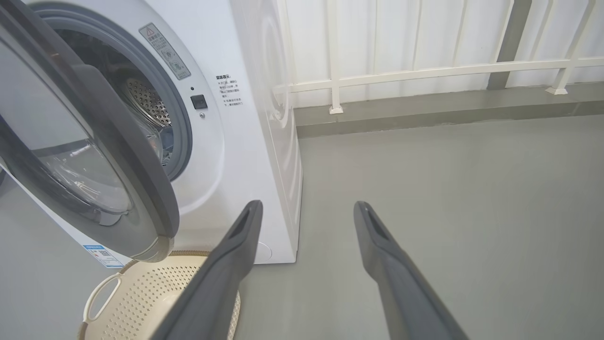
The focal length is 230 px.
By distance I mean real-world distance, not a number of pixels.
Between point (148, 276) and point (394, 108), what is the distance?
128.6 centimetres

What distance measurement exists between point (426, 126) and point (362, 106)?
365mm

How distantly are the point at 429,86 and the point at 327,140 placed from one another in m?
0.697

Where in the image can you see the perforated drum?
(144, 99)

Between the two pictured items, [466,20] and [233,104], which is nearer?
[233,104]

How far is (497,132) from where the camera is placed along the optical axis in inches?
41.02

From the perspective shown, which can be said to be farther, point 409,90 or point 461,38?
point 409,90

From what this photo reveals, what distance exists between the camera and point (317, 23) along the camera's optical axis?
3.615 ft

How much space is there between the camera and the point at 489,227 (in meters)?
0.660

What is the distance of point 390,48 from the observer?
1154 mm

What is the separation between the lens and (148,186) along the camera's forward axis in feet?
0.852

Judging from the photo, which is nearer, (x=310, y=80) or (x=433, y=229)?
(x=433, y=229)

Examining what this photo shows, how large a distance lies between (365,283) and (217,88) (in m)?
0.542

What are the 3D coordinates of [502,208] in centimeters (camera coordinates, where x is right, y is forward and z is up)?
(63.5, 70.5, -6.1)

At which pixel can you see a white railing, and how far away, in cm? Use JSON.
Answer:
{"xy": [400, 73], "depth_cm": 116.4}

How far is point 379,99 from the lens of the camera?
1.371 m

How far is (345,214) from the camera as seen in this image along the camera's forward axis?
78.1 centimetres

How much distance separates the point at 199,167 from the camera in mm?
466

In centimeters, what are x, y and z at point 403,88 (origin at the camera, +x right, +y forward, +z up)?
(59.9, 133.1, 58.8)
